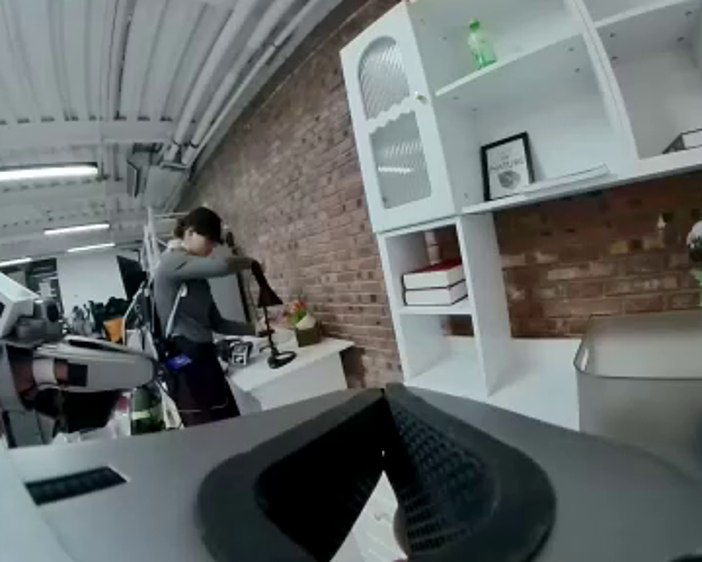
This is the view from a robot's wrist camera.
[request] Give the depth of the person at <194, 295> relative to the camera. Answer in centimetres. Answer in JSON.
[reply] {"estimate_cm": 130.1}
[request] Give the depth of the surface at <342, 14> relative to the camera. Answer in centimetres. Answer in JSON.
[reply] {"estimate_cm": 119.3}
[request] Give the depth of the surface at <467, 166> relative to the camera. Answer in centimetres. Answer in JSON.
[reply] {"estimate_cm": 74.7}
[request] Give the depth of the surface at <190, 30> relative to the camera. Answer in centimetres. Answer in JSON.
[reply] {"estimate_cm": 151.5}
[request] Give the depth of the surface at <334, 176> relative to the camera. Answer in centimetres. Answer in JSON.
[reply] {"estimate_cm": 148.4}
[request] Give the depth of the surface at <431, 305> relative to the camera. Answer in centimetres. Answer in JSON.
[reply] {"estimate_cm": 86.7}
